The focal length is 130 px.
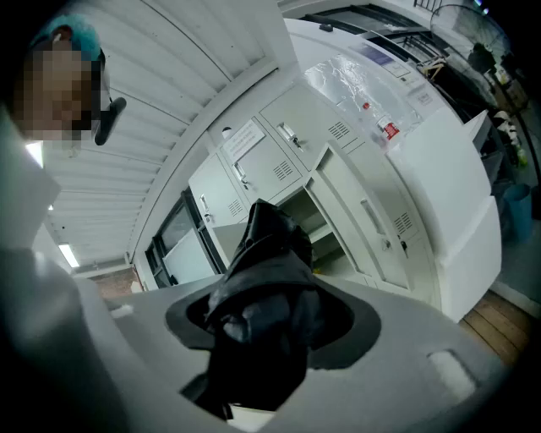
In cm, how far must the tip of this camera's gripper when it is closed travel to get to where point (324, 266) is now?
68.3

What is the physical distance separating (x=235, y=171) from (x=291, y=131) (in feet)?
1.045

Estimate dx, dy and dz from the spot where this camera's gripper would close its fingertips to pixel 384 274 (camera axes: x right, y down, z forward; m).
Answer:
(0.340, 0.127, 0.177)

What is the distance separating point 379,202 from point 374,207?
0.016 meters

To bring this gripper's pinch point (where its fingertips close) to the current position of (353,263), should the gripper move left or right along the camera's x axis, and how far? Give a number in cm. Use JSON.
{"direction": "right", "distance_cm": 32.5}

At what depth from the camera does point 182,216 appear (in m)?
1.847

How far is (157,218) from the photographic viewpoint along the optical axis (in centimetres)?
188.4

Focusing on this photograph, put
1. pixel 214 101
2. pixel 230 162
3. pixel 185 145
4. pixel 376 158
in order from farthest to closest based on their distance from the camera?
pixel 185 145 > pixel 214 101 > pixel 230 162 > pixel 376 158

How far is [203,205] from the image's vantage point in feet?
2.244

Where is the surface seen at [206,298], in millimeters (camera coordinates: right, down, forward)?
(-39, 52, 64)

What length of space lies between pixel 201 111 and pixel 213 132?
32.8 centimetres

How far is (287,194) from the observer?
1.688 feet

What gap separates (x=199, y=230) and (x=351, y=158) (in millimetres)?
1739

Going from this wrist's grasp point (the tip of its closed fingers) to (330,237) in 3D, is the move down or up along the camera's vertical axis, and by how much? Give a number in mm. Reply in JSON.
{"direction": "down", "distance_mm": 106}

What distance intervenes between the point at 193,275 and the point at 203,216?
1.683 meters

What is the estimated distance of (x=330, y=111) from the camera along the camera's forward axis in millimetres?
430

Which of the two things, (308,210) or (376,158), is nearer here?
(376,158)

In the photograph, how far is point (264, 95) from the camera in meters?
0.989

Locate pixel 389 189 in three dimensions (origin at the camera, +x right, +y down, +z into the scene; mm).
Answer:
(439, -92, 372)

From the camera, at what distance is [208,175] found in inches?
26.20

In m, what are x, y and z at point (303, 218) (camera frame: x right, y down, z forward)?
(0.223, 0.035, 0.885)

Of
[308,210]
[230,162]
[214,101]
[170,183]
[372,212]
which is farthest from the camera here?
[170,183]

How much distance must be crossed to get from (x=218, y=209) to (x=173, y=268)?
7.745ft

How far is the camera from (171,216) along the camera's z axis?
1982mm

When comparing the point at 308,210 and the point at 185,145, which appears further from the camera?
the point at 185,145

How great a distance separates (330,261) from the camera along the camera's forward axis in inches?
26.75

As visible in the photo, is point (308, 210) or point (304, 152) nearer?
point (304, 152)
